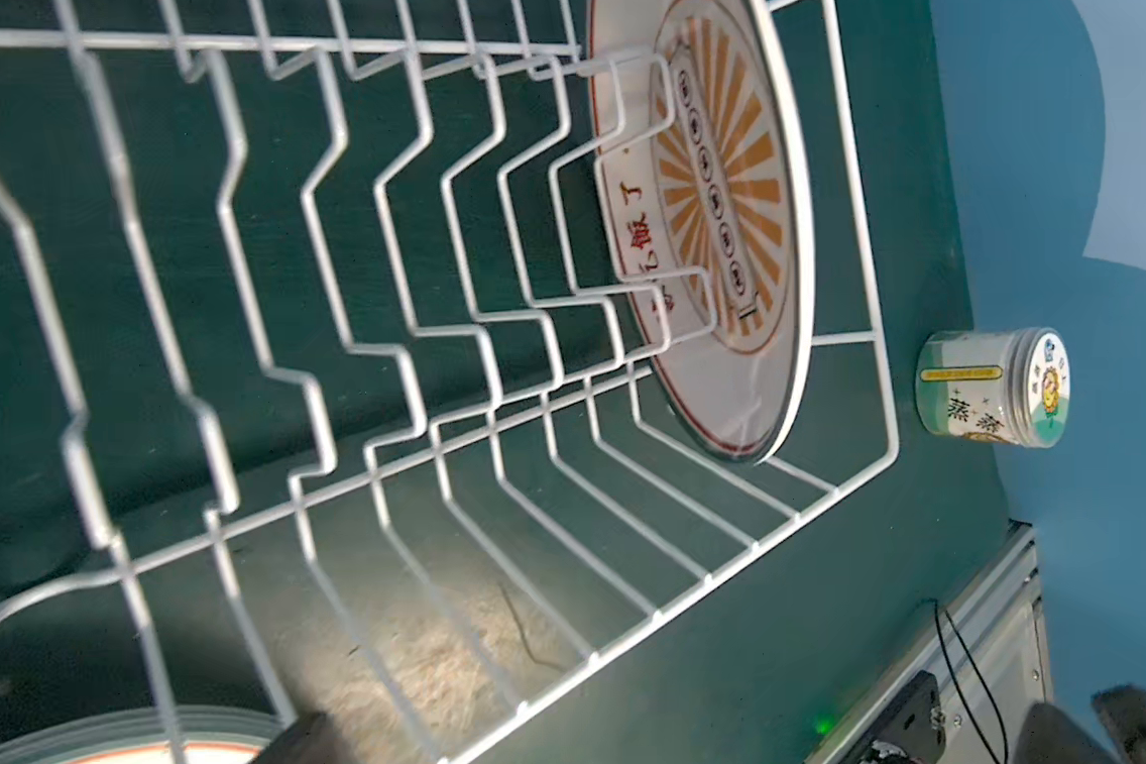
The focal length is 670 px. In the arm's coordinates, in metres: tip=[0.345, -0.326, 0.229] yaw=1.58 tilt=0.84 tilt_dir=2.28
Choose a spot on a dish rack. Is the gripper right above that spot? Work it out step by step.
Dish rack: at (483, 472)
Going straight down, the gripper lands at: (302, 518)
Error right in the picture: about 0.072 m
Error up in the picture: about 0.009 m
Picture right, in the arm's axes = (cos(yaw), sin(yaw)) = (cos(1.58), sin(1.58)) = (-0.009, 1.000)
Picture up, in the arm's axes = (-sin(yaw), cos(yaw)) = (-1.000, -0.009)
Move = error right * picture right + error up * picture up = 0.072 * (-0.009, 1.000) + 0.009 * (-1.000, -0.009) = (-0.010, 0.072) m
New position = tip + move = (0.345, -0.326) + (-0.010, 0.072) = (0.335, -0.254) m
Distance to move = sqrt((-0.010)^2 + 0.072^2) = 0.073 m
Lined up (within 0.02 m)? 0.073 >= 0.02, so no
